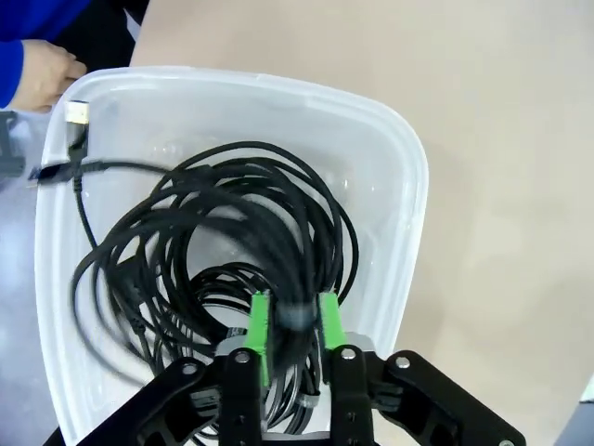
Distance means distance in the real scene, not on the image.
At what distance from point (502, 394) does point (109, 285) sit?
0.399 meters

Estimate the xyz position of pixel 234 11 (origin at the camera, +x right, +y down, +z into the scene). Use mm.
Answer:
(-53, -188, 245)

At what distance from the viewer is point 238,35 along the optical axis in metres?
0.248

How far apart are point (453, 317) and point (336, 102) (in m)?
0.228

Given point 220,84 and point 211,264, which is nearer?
point 220,84

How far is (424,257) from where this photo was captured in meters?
0.271

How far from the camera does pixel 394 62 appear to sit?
0.810ft

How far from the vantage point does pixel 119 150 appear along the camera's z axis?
0.221 meters

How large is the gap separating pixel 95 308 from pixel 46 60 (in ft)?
1.015

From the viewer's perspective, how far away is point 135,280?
0.732ft

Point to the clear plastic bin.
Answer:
(408,205)

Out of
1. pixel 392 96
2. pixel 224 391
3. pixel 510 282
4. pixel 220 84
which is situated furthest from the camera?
pixel 510 282

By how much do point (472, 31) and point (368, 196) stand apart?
0.611ft

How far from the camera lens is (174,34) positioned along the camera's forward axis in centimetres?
24.9

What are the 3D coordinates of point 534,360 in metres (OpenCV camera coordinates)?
(0.263, 0.144, 0.284)

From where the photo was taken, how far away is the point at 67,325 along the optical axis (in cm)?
19.2

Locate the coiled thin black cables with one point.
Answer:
(233,242)

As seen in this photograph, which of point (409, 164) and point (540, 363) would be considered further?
point (540, 363)

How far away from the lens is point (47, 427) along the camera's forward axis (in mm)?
1475
